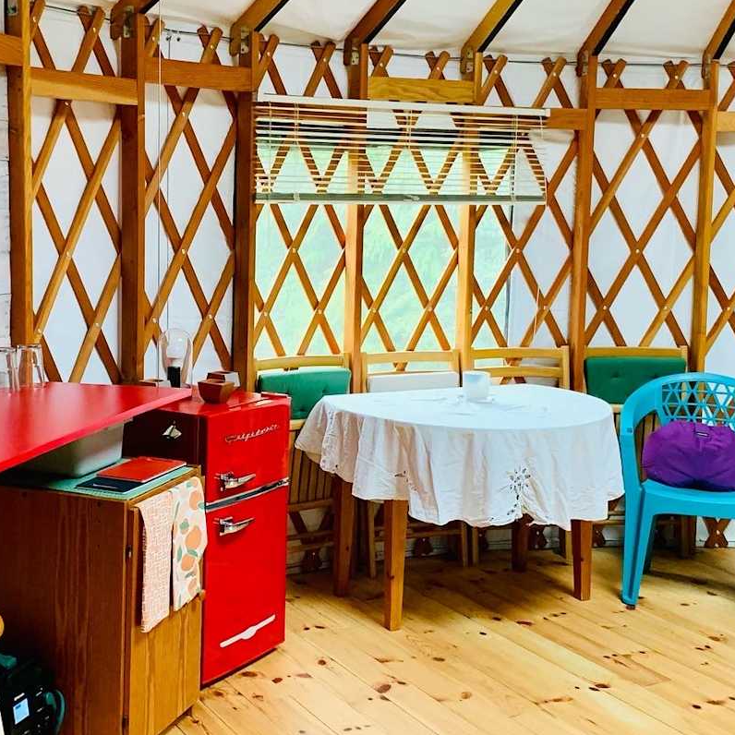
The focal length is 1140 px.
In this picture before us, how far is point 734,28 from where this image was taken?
4654 mm

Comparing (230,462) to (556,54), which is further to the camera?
(556,54)

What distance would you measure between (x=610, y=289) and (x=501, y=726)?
218 centimetres

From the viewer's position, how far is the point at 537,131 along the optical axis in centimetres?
469

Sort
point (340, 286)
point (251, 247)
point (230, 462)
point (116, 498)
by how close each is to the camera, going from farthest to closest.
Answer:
point (340, 286)
point (251, 247)
point (230, 462)
point (116, 498)

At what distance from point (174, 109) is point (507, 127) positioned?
1402mm

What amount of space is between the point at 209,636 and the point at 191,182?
1.61m

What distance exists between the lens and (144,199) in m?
3.83

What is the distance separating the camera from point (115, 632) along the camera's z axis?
9.28ft

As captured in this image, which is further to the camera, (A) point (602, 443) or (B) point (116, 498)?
(A) point (602, 443)

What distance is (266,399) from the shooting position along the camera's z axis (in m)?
3.66

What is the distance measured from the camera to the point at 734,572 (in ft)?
15.4

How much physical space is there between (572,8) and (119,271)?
2043 millimetres

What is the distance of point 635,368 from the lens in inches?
191

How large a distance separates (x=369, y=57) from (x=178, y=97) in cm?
86

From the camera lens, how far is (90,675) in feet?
9.38

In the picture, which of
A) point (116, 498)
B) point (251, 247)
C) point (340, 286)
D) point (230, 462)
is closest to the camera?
point (116, 498)

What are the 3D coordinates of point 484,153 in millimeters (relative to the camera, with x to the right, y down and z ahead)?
(466, -857, 4594)

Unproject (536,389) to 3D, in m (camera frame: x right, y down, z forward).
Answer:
(0.65, 0.08, 4.50)

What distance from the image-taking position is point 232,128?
13.7 feet

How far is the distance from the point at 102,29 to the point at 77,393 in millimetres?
1264

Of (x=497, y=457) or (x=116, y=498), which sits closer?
(x=116, y=498)

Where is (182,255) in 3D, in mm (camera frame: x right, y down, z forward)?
(-657, -398, 4009)
